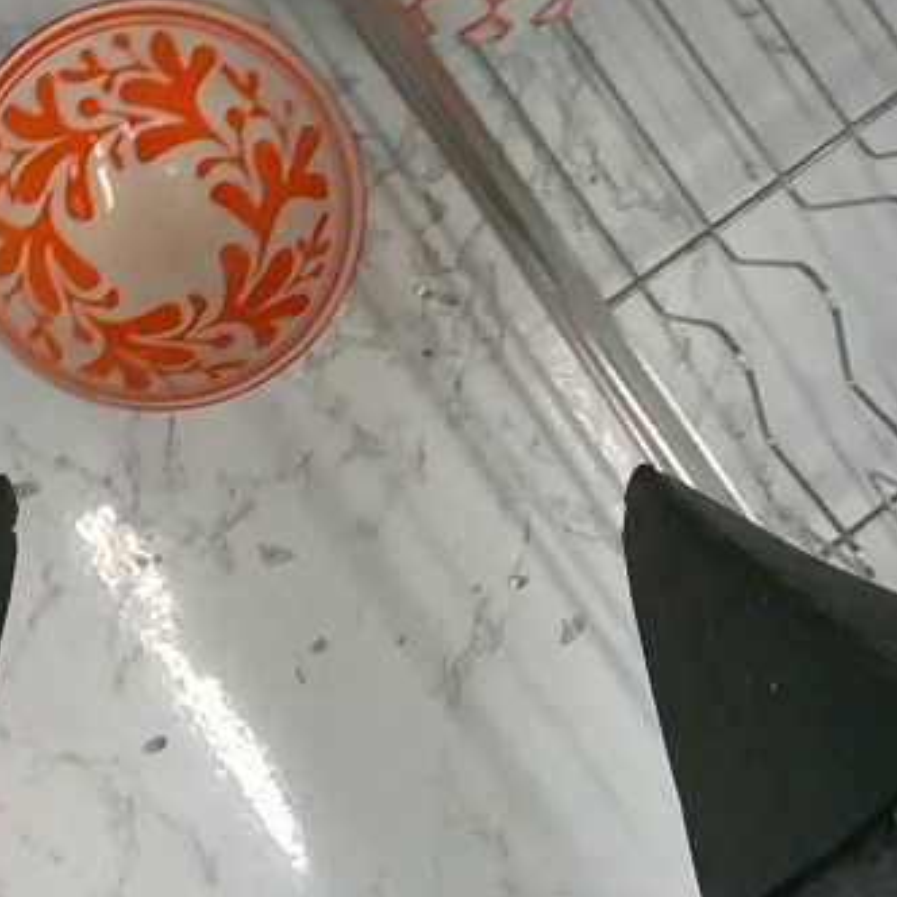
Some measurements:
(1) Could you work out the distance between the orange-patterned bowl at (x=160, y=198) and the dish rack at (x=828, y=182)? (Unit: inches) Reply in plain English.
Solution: From the orange-patterned bowl at (x=160, y=198) to the dish rack at (x=828, y=182) it is 9.2 in.
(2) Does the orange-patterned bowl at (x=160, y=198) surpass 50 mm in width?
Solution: yep
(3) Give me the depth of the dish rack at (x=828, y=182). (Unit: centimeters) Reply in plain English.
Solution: Looking through the camera, the dish rack at (x=828, y=182) is about 37.3 cm away.
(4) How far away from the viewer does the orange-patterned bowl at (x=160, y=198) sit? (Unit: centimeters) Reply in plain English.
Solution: The orange-patterned bowl at (x=160, y=198) has a depth from the camera of 33.7 cm.
